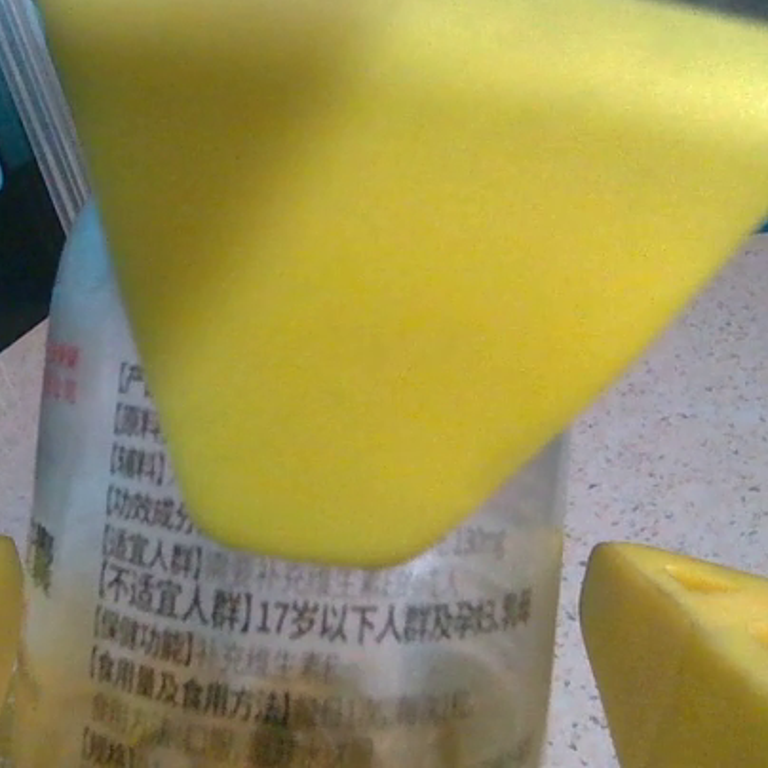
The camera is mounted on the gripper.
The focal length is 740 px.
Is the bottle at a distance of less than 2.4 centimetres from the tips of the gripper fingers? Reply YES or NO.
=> NO
